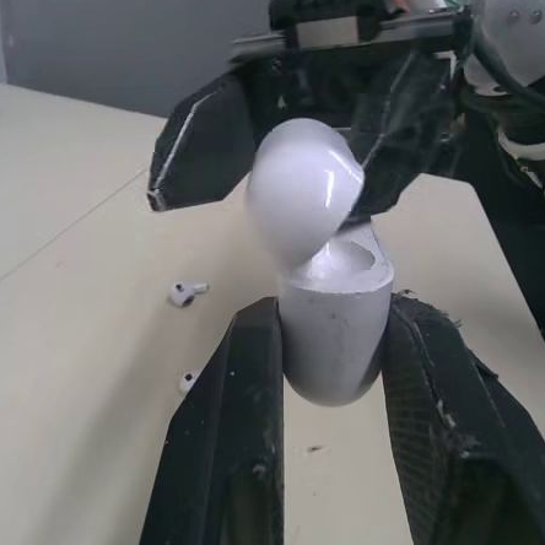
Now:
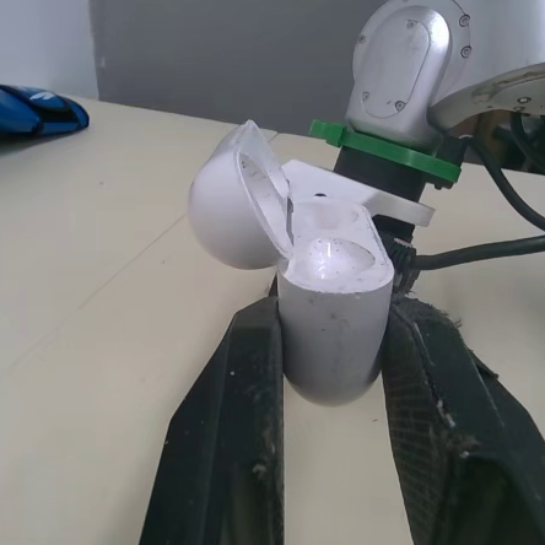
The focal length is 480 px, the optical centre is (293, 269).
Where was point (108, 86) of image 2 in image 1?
[17, 68]
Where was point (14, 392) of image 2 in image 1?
out of view
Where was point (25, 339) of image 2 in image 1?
out of view
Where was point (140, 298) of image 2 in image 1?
[27, 307]
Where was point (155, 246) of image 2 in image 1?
[50, 247]
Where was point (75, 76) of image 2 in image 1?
out of view
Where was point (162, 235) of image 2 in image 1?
[60, 235]
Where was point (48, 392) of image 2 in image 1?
out of view
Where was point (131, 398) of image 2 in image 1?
[5, 422]
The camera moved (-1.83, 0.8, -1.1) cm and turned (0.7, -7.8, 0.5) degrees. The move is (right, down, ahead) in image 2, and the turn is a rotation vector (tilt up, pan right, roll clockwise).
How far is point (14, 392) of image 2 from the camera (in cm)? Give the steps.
In image 1: out of view, so can't triangulate
Depth by eye ~ 23.4 cm
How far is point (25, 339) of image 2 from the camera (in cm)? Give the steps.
In image 1: out of view, so can't triangulate
Depth by eye ~ 26.6 cm
